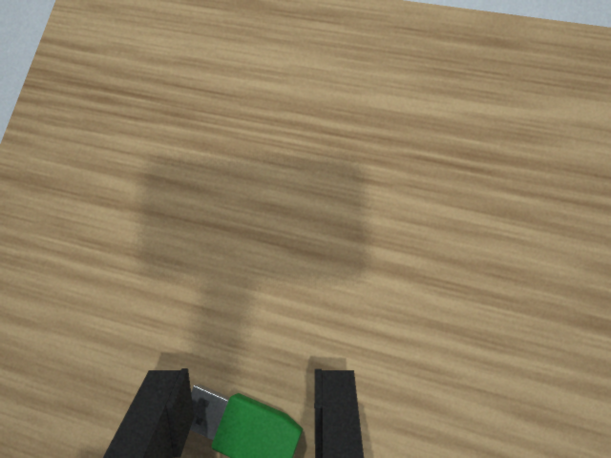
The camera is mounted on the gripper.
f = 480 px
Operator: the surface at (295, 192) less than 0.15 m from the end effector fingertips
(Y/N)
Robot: Y
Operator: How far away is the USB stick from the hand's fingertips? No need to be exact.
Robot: 0.01 m
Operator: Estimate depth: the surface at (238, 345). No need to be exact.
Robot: 0.15 m
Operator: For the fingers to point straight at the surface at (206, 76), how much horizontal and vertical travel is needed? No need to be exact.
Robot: left: 0.02 m, up: 0.08 m
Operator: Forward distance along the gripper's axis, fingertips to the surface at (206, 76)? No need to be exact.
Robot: 0.07 m
